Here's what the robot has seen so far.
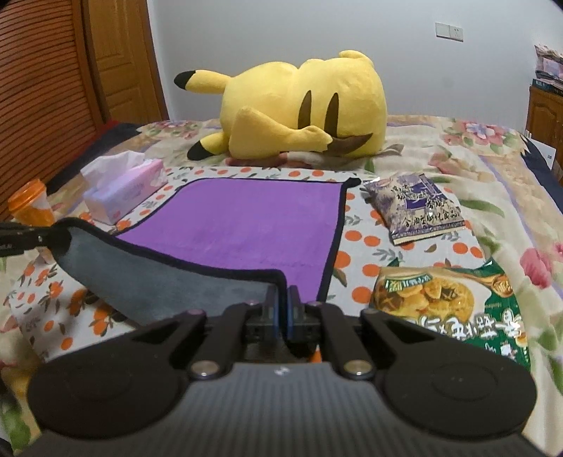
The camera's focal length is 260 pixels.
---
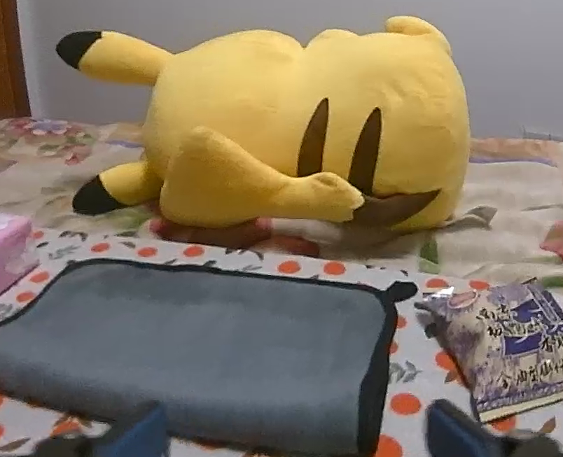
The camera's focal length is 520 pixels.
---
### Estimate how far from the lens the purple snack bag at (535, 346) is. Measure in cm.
33.3

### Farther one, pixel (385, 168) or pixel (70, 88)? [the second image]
pixel (70, 88)

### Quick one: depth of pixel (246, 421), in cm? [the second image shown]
29.1

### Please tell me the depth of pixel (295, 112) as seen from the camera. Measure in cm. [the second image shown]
55.7

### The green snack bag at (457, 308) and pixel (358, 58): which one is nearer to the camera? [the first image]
green snack bag at (457, 308)

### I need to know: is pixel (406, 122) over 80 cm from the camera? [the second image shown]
No.

